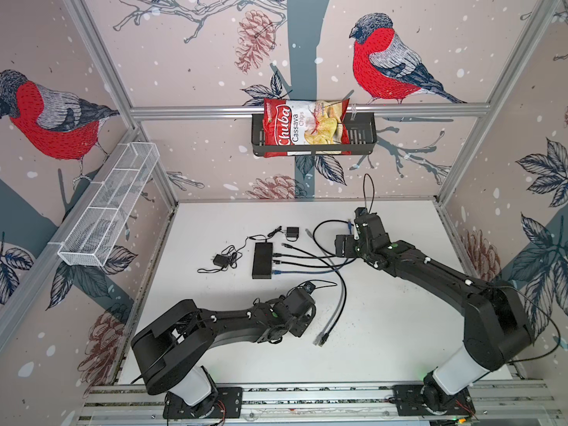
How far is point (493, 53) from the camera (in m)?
0.859
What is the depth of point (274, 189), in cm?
125.9
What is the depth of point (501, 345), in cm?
45.4
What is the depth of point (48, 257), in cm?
61.6
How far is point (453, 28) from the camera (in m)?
0.812
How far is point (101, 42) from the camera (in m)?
0.804
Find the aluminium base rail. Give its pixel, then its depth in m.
(499, 405), 0.743 m
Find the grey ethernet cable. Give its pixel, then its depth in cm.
(316, 337), 85.7 cm
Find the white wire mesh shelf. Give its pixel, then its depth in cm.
(109, 203), 80.8 cm
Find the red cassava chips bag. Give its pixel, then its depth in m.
(284, 122), 0.907 m
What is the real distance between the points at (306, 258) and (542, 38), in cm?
95.3
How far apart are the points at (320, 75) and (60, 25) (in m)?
0.710
